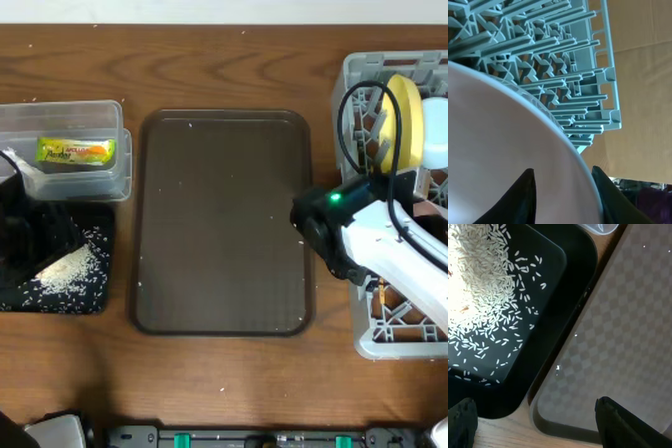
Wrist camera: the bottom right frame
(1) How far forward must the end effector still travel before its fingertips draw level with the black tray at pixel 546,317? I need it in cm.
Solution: 13.0 cm.
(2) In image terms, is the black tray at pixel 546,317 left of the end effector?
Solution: No.
